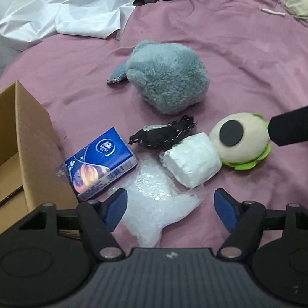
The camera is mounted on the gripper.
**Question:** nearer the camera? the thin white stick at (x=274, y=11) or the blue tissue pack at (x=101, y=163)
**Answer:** the blue tissue pack

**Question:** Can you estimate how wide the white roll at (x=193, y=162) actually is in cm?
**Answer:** 4.4 cm

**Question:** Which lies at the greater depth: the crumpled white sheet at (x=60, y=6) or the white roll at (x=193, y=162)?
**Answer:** the crumpled white sheet

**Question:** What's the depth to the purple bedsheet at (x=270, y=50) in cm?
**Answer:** 30.2 cm

